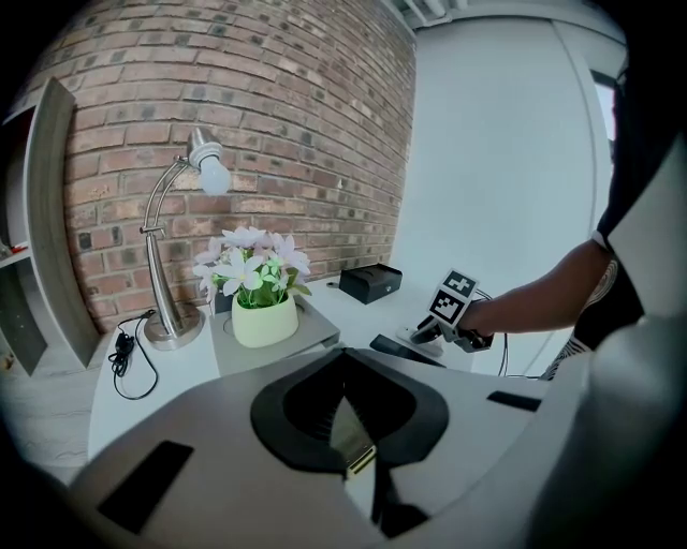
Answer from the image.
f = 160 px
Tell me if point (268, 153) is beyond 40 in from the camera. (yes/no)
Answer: no
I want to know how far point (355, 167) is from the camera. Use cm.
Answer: 61.3 cm
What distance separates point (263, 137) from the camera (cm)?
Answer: 35.4 cm
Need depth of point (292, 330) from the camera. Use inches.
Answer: 11.8 in
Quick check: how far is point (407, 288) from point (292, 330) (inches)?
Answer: 23.3 in
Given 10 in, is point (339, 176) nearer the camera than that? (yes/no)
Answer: no
